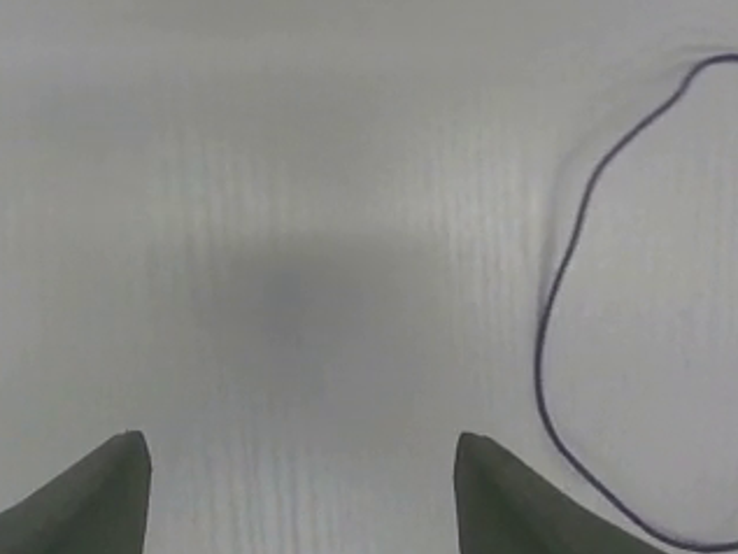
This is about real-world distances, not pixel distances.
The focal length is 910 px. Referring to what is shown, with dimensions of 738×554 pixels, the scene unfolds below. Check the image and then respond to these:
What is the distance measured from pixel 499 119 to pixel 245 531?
133 mm

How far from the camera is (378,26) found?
0.799 ft

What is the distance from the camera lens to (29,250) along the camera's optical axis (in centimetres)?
24.4

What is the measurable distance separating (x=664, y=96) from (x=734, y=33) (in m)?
0.02

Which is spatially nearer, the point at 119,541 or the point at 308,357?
the point at 119,541

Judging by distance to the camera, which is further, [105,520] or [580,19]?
[580,19]

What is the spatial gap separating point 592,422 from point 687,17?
109 millimetres

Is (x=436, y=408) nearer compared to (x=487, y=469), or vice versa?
(x=487, y=469)

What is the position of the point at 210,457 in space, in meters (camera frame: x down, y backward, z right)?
(0.051, -0.249, -0.045)

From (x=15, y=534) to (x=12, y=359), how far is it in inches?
6.37

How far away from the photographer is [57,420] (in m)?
0.25

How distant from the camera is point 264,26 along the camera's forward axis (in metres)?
0.24

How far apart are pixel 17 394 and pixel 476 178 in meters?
0.14

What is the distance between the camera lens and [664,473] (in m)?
0.26

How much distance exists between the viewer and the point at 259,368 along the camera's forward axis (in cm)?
24.8

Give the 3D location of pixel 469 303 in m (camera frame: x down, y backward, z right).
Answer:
(0.008, -0.249, 0.027)

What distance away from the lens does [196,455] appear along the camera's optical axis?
0.25 metres

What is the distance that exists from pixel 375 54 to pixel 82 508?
0.17 meters

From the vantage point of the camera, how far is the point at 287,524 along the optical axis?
0.826 feet

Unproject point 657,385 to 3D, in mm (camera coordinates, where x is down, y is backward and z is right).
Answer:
(30, -253, 79)

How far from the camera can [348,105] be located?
0.802 feet
